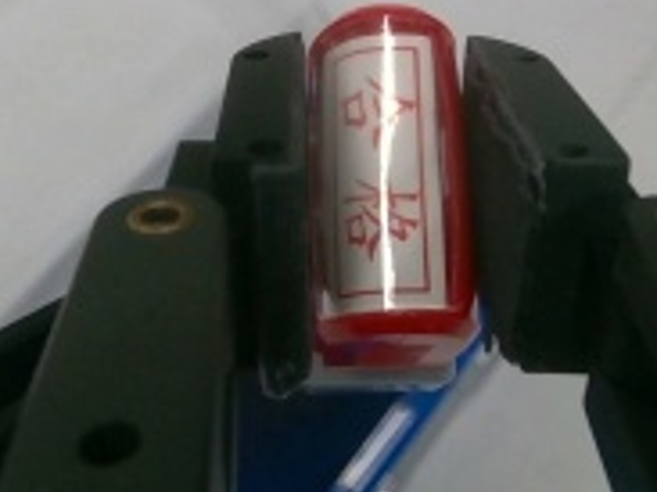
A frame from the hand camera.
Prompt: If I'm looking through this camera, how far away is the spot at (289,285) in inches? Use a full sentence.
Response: The spot at (289,285) has a depth from the camera of 3.5 in.

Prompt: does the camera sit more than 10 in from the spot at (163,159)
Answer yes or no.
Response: no

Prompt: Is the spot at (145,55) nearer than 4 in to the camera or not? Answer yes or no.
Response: no

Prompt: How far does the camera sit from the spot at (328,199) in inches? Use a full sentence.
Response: From the lens, the spot at (328,199) is about 4.1 in away.

